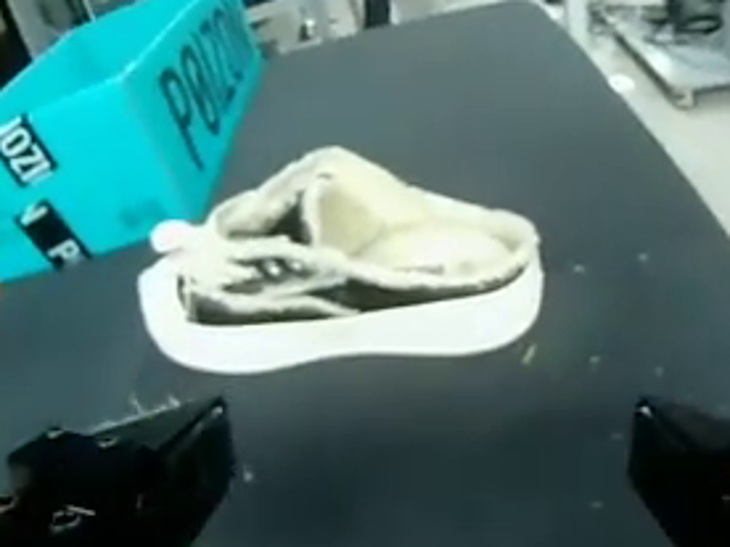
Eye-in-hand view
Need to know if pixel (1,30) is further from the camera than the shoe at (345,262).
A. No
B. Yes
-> B
